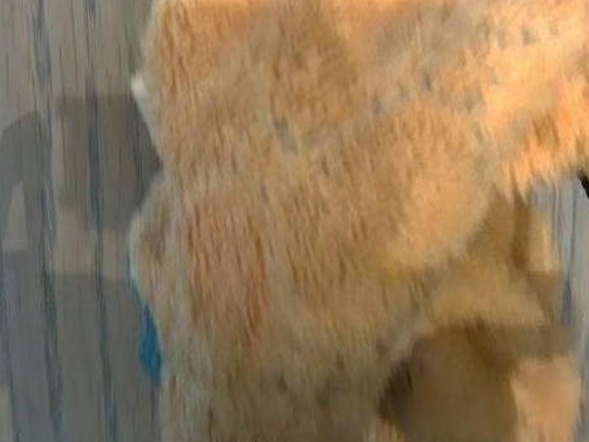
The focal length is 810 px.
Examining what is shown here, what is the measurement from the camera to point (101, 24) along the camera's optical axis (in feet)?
0.53

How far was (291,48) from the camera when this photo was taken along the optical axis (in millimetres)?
108

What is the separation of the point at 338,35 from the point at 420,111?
0.02 meters

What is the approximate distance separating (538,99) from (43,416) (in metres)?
0.14

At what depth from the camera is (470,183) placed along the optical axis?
0.329 feet

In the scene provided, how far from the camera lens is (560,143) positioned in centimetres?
10.6

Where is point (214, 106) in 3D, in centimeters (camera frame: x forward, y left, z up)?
(11.3, 1.2, 1.6)

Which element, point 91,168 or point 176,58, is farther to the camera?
point 91,168

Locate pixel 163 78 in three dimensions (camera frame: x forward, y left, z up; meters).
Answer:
(0.120, 0.020, 0.022)

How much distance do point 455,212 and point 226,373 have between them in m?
0.04

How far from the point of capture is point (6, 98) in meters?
0.16

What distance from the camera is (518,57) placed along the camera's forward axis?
0.10 meters

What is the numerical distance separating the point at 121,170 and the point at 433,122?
0.09 meters

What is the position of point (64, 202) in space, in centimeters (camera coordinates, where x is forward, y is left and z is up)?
(17.2, 5.0, 0.4)

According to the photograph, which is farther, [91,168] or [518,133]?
[91,168]

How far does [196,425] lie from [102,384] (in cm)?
6.9

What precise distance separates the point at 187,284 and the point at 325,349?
0.02 m

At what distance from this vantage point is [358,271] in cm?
10.3

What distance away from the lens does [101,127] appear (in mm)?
168

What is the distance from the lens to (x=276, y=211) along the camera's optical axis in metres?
0.10
